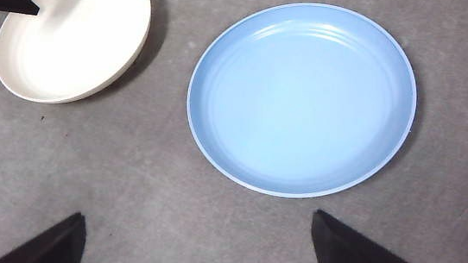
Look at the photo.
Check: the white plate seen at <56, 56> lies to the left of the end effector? yep
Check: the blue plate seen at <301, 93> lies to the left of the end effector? nope
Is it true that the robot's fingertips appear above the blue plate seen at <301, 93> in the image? nope
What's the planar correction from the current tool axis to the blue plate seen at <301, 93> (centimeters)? 9.9 centimeters right, 3.0 centimeters down
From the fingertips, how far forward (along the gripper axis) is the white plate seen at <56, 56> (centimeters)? 36.4 centimeters
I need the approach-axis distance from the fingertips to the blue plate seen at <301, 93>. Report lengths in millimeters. 257 millimeters
